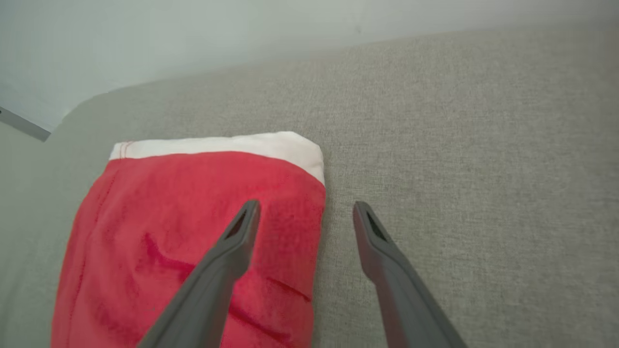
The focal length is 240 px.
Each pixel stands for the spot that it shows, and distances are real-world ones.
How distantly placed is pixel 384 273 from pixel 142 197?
142 millimetres

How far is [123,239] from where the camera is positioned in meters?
0.132

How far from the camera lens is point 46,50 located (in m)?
0.591

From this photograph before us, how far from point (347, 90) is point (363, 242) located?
0.157 metres

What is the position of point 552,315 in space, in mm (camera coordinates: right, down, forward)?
(111, 63, 104)

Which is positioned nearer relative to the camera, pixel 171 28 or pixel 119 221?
pixel 119 221

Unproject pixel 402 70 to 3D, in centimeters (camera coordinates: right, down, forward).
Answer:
(8.0, -9.2, 20.5)

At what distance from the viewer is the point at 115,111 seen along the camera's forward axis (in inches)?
14.34

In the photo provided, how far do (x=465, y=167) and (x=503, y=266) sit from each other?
5.7 centimetres

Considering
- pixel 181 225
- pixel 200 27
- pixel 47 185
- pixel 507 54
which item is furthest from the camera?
pixel 200 27

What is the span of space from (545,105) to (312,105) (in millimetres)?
166

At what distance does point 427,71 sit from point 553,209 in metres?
0.131

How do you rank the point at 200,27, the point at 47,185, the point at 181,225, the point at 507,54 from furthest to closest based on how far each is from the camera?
the point at 200,27, the point at 47,185, the point at 507,54, the point at 181,225

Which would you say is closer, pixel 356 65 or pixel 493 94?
pixel 493 94

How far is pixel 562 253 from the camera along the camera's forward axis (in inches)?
4.42

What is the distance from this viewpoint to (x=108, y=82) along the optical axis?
671mm

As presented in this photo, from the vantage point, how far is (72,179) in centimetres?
30.6

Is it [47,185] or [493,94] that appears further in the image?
[47,185]

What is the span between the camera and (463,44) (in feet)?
0.665

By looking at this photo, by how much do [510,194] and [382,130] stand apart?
8.5cm

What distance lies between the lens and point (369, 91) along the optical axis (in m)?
0.202

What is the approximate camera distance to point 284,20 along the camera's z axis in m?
0.409

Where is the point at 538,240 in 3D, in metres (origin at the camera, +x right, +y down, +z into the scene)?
(0.116, 0.032, 0.118)
